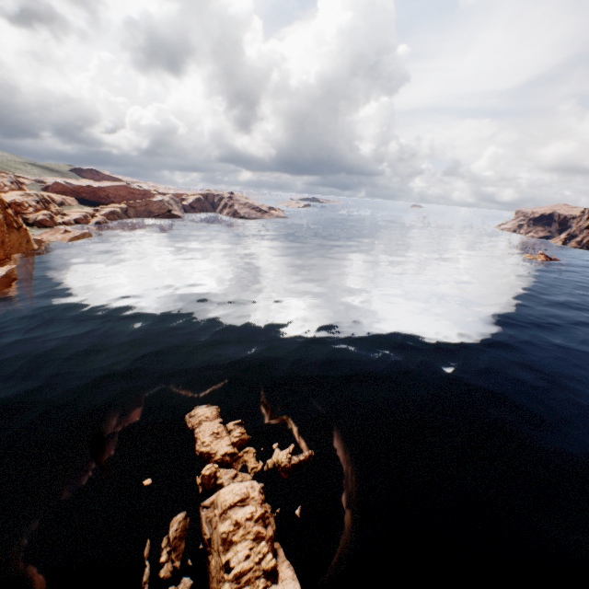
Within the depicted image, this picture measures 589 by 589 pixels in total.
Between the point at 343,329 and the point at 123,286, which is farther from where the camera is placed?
the point at 123,286

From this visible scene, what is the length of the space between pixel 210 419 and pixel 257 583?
10863 mm

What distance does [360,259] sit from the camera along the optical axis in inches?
2968

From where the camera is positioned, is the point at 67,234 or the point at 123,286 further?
the point at 67,234

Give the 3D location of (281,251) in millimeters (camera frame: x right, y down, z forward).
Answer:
(-3509, -11253, 77438)

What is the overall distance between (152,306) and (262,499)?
32.2m

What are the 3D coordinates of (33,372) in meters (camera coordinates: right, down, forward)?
(-23.15, 6.90, 26.12)

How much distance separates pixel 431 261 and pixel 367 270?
2308 cm

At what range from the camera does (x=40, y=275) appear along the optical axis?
49.2 meters

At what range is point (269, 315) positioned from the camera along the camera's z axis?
132 feet

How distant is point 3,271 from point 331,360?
57717 mm

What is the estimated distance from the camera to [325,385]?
27.0 meters

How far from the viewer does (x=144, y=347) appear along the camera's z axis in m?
31.0

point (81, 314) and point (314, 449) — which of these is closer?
point (314, 449)

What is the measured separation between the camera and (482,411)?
25000mm

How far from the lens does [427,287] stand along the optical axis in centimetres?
5650

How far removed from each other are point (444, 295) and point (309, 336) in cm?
3053

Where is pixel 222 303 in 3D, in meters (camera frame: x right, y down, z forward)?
(-10.59, 1.28, 43.19)

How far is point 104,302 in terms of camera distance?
40.8 m

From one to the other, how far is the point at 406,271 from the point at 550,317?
1069 inches

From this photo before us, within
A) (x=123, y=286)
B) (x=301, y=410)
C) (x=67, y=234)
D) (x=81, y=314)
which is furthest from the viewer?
(x=67, y=234)

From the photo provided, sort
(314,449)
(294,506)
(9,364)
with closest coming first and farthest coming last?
(294,506) < (314,449) < (9,364)

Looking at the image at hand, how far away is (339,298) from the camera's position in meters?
48.0
